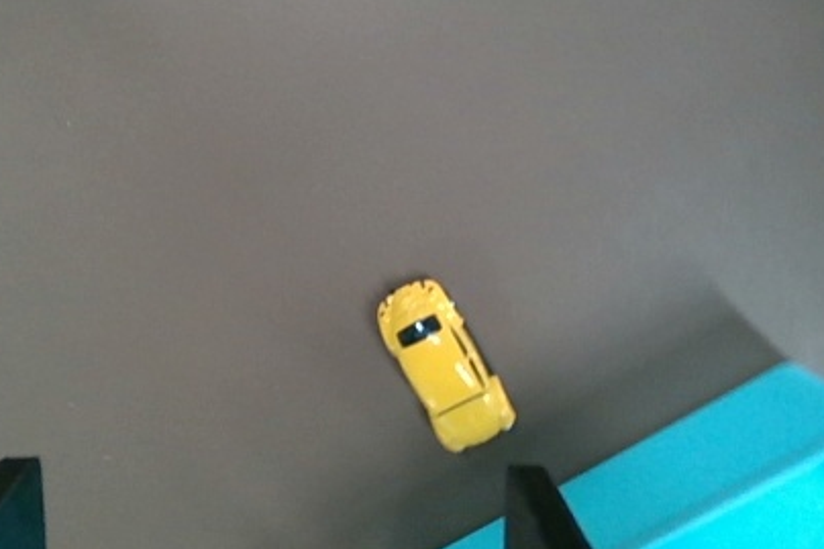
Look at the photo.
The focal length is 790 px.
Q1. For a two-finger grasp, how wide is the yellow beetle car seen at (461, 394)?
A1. 1.6 in

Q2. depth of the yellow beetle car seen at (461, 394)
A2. 17.9 in

